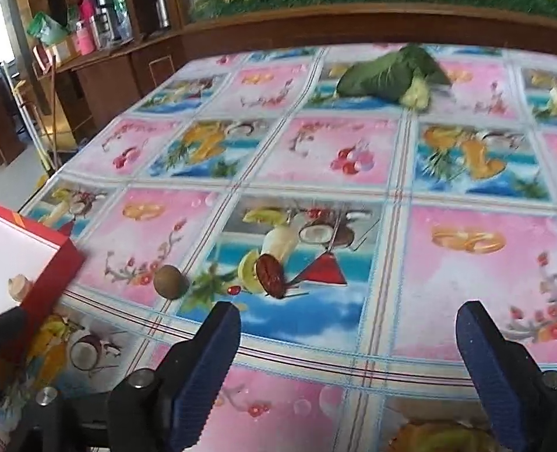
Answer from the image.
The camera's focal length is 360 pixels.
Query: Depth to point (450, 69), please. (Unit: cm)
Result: 41.0
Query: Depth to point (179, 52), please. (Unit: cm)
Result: 138.2
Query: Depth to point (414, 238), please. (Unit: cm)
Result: 23.8
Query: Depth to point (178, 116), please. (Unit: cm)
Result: 48.6
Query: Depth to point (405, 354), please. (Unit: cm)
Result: 18.0
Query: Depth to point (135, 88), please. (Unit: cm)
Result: 141.1
